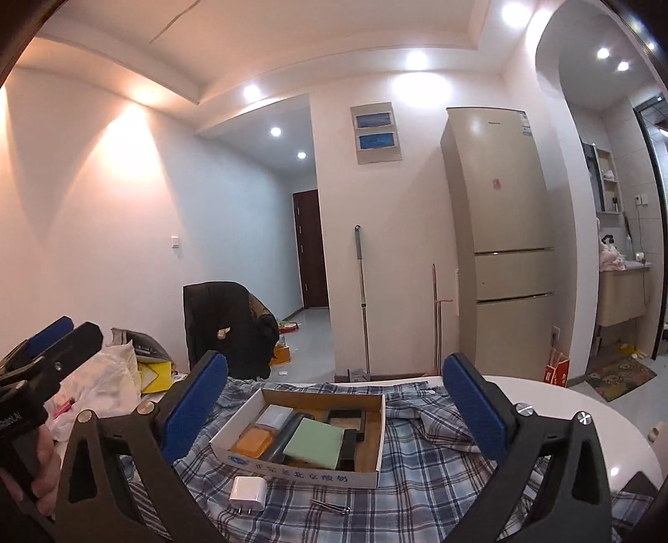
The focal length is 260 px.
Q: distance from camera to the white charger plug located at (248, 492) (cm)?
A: 21.2 cm
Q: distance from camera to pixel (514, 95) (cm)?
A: 123.8 cm
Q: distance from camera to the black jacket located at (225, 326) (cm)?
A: 151.6 cm
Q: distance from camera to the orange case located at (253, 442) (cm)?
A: 32.0 cm
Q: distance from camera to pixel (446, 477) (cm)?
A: 23.0 cm
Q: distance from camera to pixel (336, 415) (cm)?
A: 39.8 cm
